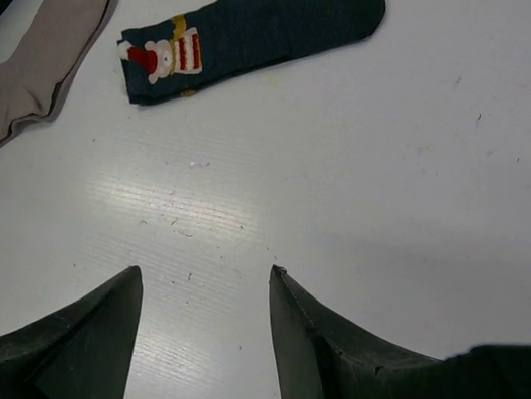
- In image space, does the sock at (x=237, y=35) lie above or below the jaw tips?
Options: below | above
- above
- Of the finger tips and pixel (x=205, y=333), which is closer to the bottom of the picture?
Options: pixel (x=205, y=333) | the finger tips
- pixel (x=205, y=333)
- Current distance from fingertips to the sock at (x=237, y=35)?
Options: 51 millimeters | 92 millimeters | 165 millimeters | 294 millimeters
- 294 millimeters
